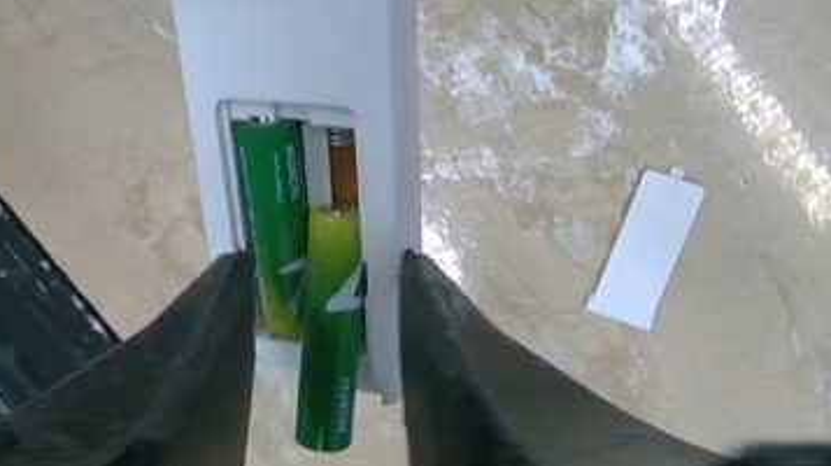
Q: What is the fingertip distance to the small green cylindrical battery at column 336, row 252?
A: 0.4 cm
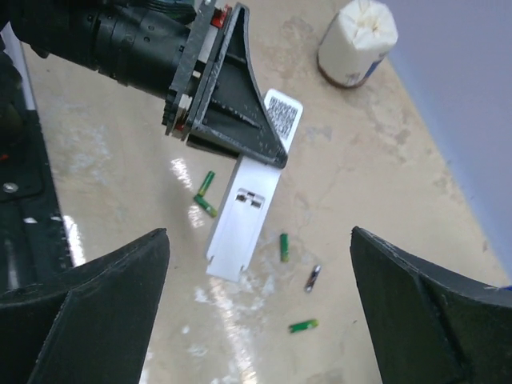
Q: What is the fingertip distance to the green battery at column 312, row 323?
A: 36.0 cm
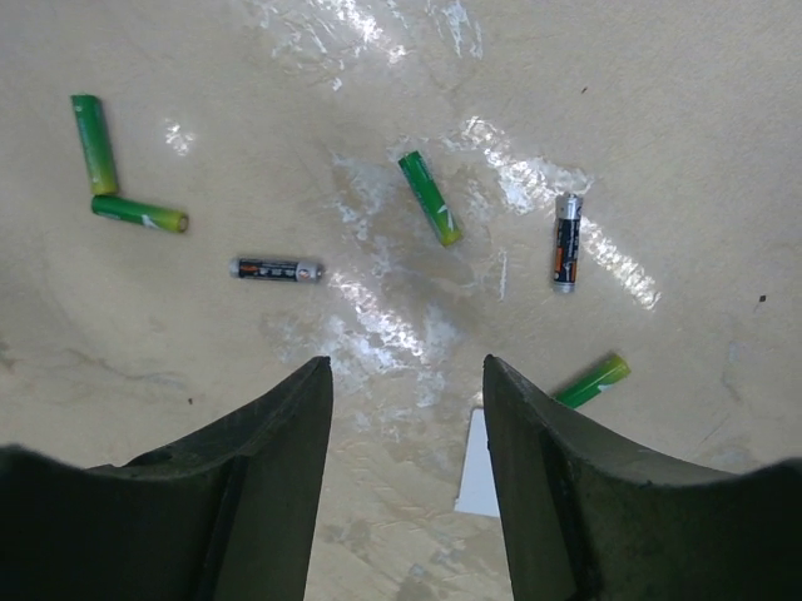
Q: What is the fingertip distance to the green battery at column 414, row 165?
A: 10.1 cm
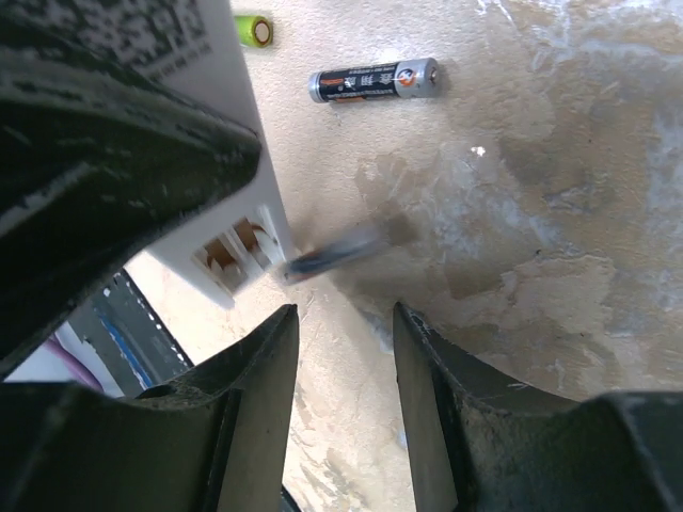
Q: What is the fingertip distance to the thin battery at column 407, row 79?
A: 7.8 cm
